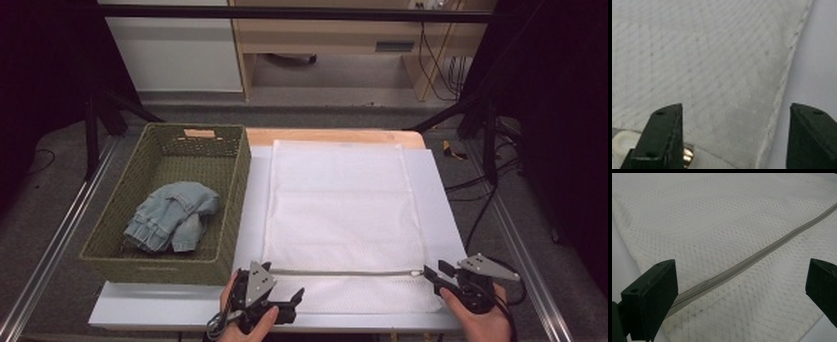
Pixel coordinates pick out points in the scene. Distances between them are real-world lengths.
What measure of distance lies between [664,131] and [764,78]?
9.3 cm

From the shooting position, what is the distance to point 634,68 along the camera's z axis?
178 mm

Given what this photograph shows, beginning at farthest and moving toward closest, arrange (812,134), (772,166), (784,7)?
(784,7) → (772,166) → (812,134)

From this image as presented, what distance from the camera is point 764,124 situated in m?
0.150

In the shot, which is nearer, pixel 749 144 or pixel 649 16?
pixel 749 144

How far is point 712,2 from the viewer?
0.209m

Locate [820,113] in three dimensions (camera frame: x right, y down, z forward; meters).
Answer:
(0.027, 0.009, 0.092)

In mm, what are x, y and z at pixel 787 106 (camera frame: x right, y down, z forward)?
(30, 11, 156)

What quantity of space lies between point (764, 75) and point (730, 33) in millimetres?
38

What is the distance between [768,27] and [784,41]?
0.049ft

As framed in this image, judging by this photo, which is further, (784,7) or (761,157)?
(784,7)

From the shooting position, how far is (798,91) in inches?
6.36

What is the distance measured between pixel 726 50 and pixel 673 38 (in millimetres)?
33

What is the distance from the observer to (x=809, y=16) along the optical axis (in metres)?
0.195

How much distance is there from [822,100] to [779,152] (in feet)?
0.118

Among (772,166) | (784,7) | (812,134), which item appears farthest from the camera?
(784,7)

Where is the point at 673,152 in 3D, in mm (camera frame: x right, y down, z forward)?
(-13, 18, 81)

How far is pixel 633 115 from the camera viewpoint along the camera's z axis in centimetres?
15.7

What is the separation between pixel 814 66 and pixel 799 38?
0.85 inches

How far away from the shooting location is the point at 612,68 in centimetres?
17.9

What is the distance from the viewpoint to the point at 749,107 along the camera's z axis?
0.156m

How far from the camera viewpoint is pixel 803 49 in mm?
179
